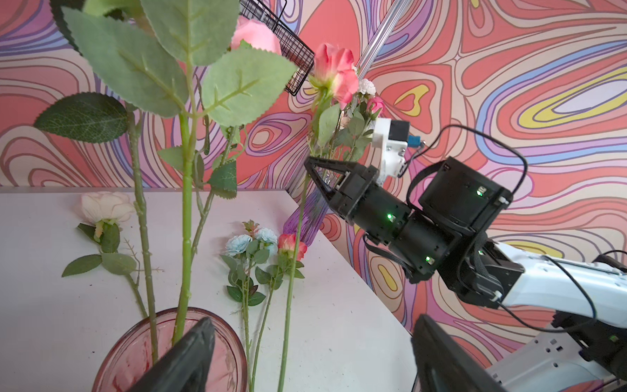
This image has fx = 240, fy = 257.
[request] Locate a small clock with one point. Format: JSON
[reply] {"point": null}
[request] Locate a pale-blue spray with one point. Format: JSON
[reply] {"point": [252, 240]}
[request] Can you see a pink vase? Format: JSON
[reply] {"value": true}
